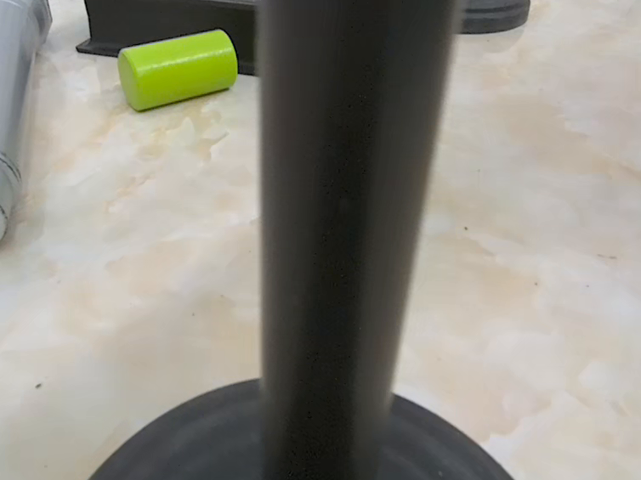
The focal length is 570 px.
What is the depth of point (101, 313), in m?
0.192
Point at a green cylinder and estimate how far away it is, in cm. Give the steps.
Position in the image: (182, 68)
Endpoints: (121, 82), (234, 53)
Span in the image = √((234 - 121)² + (82 - 53)²) = 117 px
Real span ≈ 6.3 cm
Depth = focal length · real span / span in the image = 570 · 6.3 / 117 = 30.7 cm
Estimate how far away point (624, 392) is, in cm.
16.9
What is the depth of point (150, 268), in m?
0.209
